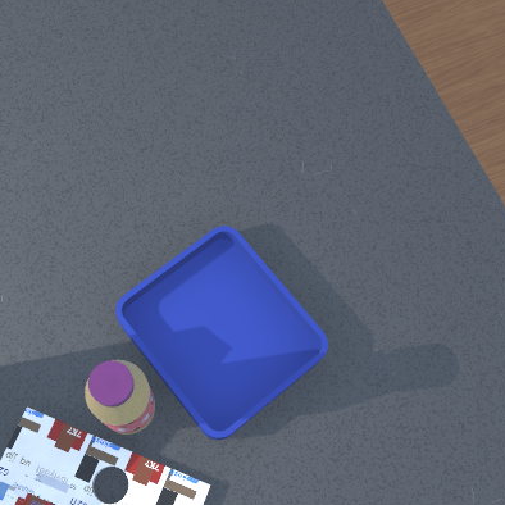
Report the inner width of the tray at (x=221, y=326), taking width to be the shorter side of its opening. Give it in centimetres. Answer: ~12.2cm
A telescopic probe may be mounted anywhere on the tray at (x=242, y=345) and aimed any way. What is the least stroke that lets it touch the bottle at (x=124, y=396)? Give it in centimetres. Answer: ~1.3cm
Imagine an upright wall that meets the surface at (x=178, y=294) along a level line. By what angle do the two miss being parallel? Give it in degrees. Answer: ~90°
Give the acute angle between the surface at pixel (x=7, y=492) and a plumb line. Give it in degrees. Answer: ~90°
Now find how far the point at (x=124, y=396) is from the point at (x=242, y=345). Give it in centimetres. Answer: ~17.2cm
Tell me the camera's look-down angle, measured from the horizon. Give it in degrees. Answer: ~71°
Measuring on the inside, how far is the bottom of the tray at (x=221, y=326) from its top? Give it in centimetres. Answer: ~2.0cm
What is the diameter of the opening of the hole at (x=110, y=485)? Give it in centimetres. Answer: ~3.0cm
